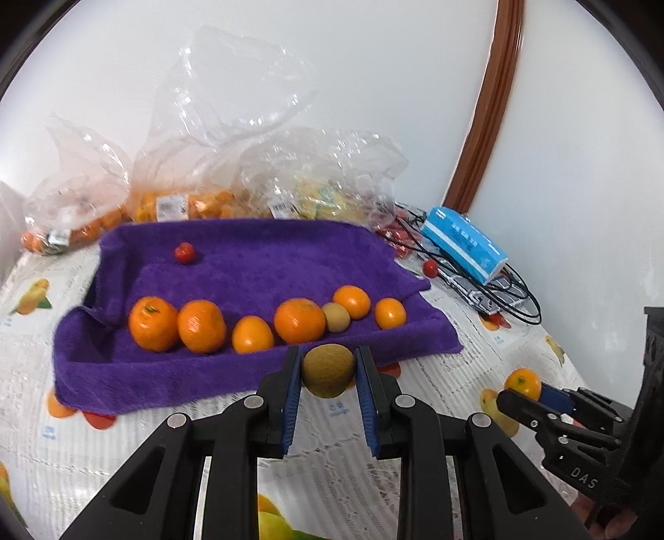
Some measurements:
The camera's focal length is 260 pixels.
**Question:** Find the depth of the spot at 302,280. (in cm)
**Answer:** 28.6 cm.

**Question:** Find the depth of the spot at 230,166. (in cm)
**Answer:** 30.7 cm.

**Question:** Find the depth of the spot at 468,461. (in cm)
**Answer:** 5.5 cm.

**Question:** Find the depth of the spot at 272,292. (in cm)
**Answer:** 25.9 cm.

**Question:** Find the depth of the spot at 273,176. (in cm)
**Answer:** 31.0 cm.

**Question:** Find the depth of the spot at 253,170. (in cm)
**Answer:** 30.6 cm.

